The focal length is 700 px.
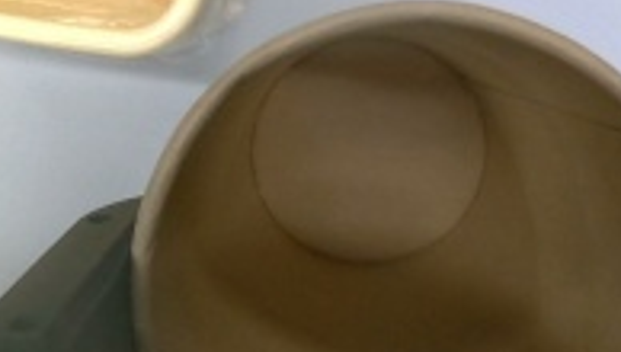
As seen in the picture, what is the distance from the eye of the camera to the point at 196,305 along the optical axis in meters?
0.093

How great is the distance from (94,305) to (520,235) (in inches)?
2.98

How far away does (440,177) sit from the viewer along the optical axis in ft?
0.488

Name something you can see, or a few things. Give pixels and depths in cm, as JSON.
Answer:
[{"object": "paper cup", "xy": [420, 276], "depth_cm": 14.4}]

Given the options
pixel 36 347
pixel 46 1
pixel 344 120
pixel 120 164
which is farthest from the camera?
pixel 120 164

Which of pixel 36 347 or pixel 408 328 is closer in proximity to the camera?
pixel 36 347

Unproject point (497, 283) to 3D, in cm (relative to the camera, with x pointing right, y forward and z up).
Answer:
(3.3, 11.9, -1.9)

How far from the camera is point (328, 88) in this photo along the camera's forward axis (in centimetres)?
14.2

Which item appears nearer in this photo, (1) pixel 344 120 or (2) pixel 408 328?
(2) pixel 408 328

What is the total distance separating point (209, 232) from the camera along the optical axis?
10.3 cm

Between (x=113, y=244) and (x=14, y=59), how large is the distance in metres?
0.339

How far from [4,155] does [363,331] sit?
0.330 metres

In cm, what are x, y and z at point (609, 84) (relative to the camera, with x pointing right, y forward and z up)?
(3.0, 6.9, 0.9)

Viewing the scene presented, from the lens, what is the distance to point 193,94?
1.270 ft

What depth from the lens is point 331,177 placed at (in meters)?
0.149

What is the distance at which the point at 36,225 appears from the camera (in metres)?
0.408

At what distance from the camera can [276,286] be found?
0.415 feet

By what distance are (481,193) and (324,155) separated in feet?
0.112
